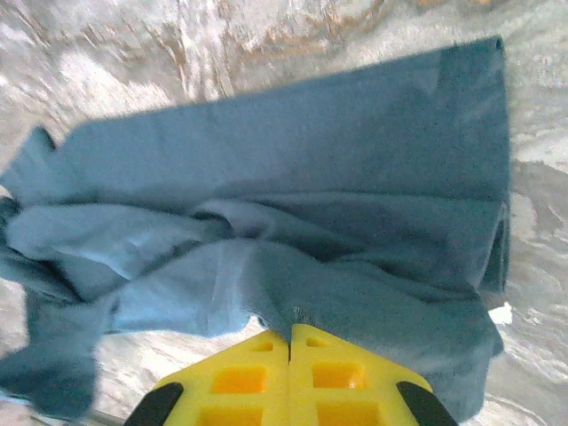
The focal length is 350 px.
Operator: The spot at (471, 133) or the spot at (144, 220): which one is nearer the camera?
Robot: spot at (471, 133)
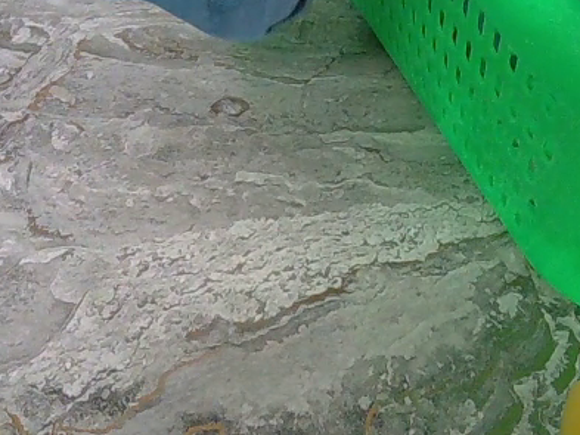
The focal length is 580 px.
Operator: The spot at (168, 81) or the spot at (21, 308): which one is nearer the camera?
Robot: spot at (21, 308)
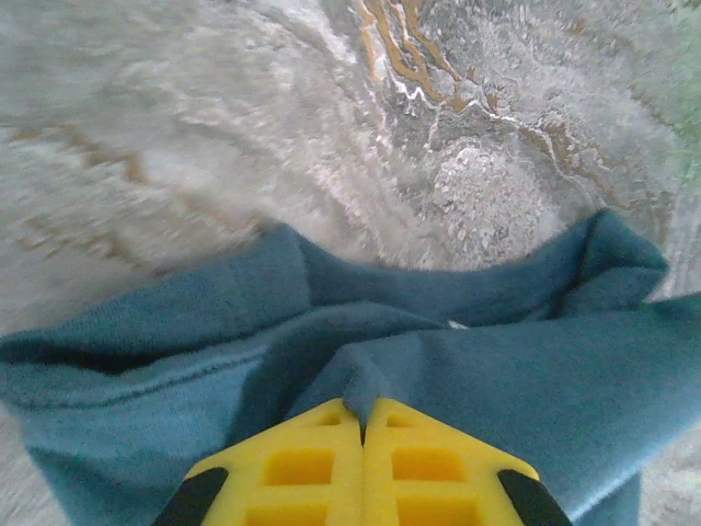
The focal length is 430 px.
Operator: The spot at (54, 260) or the spot at (369, 210): which one is nearer the camera?
Robot: spot at (54, 260)
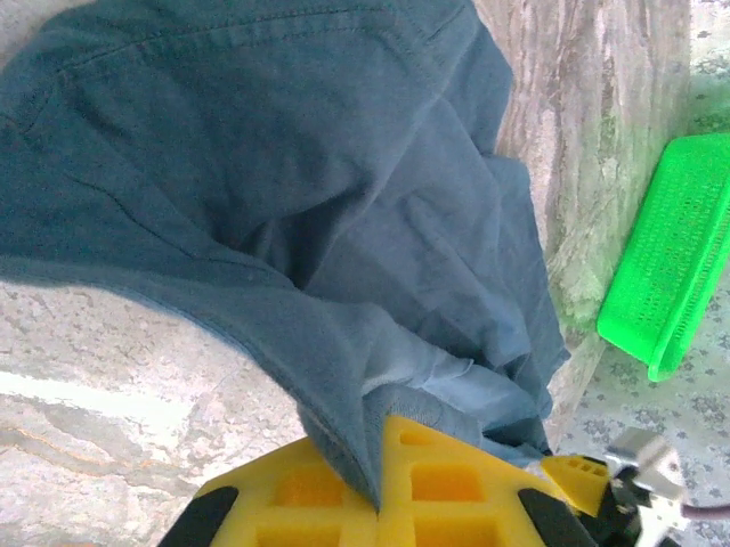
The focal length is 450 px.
Operator: The spot at (679, 293) or the spot at (630, 476): which one is nearer the camera?
Robot: spot at (630, 476)
